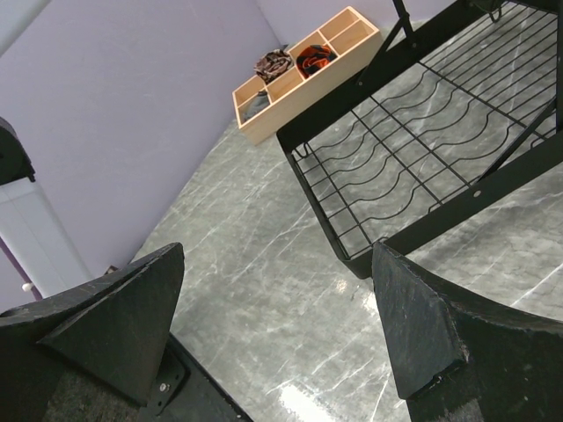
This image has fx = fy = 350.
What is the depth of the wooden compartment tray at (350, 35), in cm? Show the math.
Physical span ≈ 30.9 cm
Edge pixels: (238, 123), (372, 24)
Span in the image = √((372 - 238)² + (123 - 24)²) = 167 px
Depth = focal length · physical span / span in the image = 350 · 30.9 / 167 = 64.8 cm
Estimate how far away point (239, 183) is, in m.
0.68
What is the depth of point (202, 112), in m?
0.83
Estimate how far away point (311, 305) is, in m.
0.44
